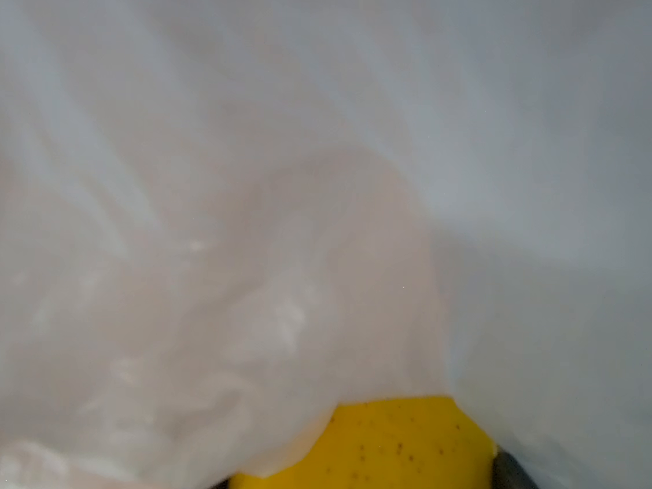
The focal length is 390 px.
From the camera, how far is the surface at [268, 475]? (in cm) 8.2
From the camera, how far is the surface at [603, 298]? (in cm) 10.5
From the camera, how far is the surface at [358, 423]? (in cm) 8.7
